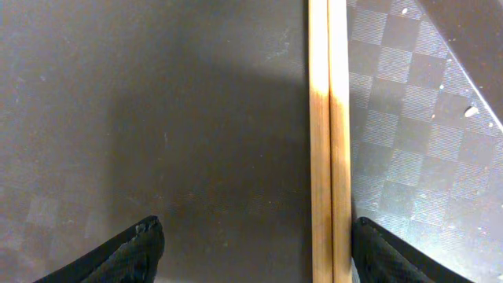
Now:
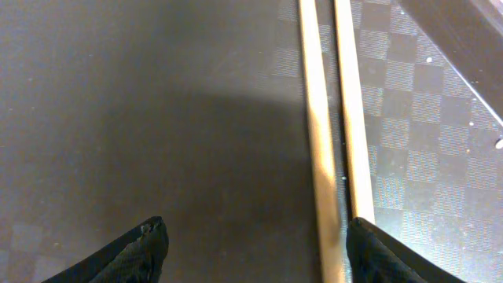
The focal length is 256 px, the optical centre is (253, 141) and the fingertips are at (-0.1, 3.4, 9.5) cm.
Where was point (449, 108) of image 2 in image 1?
[419, 68]
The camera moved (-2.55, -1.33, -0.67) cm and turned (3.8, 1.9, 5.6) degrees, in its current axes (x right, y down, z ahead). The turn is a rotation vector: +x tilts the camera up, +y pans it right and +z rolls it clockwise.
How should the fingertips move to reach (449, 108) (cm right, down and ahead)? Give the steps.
Match in image 1: (419, 68)
Lens distortion: small
With the camera's turn undone = (419, 68) rotated by (-3.8, -1.9, -5.6) degrees = (398, 73)
Disparity in x = 398 - 449 = -51 px
Pixels from centre = 398 - 253 = 145 px
Depth = (focal length · move right - pixels from centre · move ahead) / disparity = (256 · (-2.55) - 145 · (-0.67)) / (-51) = (-652.8 - (-97.15)) / (-51) = -555.65 / (-51) = 10.9 cm
Right of the camera = (x - centre x) · depth / focal length = (449 - 253) · 10.9 / 256 = 8.3 cm
Down from the camera = (y - centre y) · depth / focal length = (108 - 141) · 10.9 / 256 = -1.4 cm
From the fingertips = (right, down, depth) - fingertips = (8.3, -1.4, 10.9) - (-0.1, 3.4, 9.5) = (8.4, -4.8, 1.4) cm
Between the fingers? no
